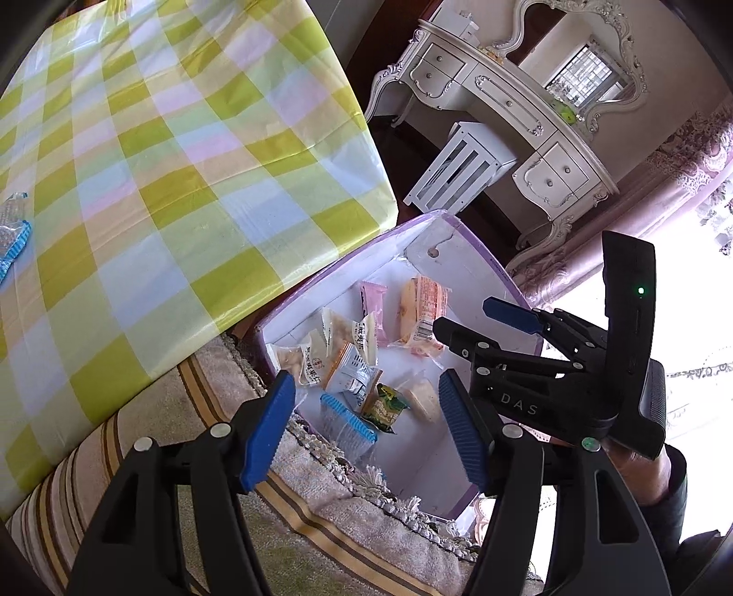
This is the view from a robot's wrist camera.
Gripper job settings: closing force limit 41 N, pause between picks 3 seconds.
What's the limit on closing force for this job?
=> The closing force limit is 41 N.
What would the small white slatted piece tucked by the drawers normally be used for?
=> Sitting on
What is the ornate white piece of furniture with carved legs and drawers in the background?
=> It is a dressing table with a mirror.
What's the depth to pixel column 468, row 200?
=> 107.8 centimeters
the depth at the blue bag at column 344, row 422?
=> 24.9 centimeters
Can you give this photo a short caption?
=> Gripper above a bin of wrapped packets
